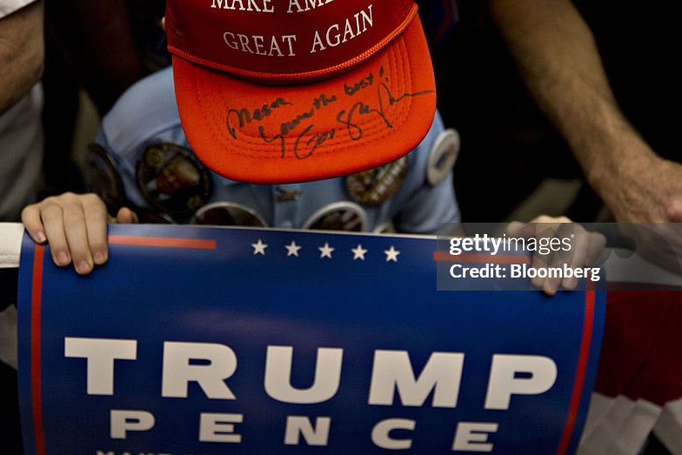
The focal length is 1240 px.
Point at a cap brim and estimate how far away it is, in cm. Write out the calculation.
Location: (310, 117)
Edges: (186, 132), (435, 98)
Size in the image = √((435 - 186)² + (132 - 98)²) = 251 px
Physical size ≈ 17.5 cm
Distance from the camera = focal length · physical size / size in the image = 1240 · 17.5 / 251 = 86.5 cm
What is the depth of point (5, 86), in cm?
100.8
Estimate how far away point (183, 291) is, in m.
0.834
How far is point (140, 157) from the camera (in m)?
1.028
